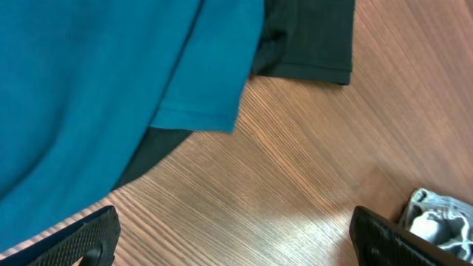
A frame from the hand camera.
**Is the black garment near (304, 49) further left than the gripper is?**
no

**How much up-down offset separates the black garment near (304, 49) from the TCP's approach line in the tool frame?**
up: 4.1 centimetres

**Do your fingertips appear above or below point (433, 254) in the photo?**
above

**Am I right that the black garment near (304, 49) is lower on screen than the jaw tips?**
no

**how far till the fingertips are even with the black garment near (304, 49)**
19.7 centimetres

